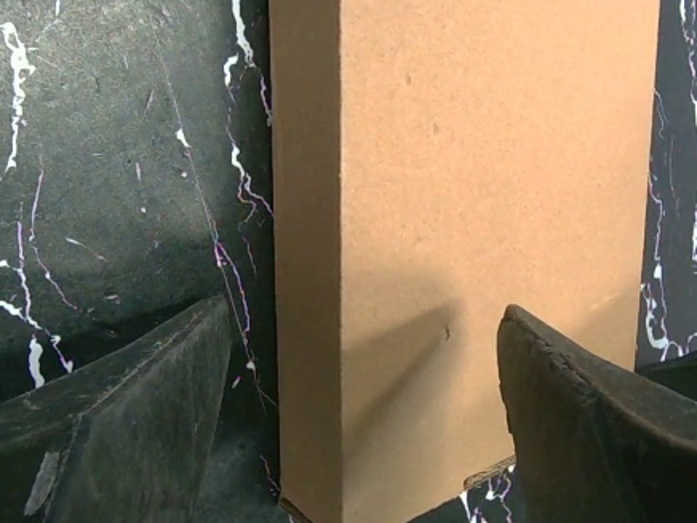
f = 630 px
Pixel (442, 43) lies at roughly 136 mm from the camera.
In this image, the depth of pixel (341, 149) is roughly 126 mm.
Pixel (496, 442) appears at a camera distance of 173 mm.
The camera's distance to pixel (234, 255) is greater than its distance to pixel (374, 210) by 21 mm.
The camera's distance to pixel (167, 103) comes out to 138 mm.
The depth of pixel (91, 322) is 136 mm.
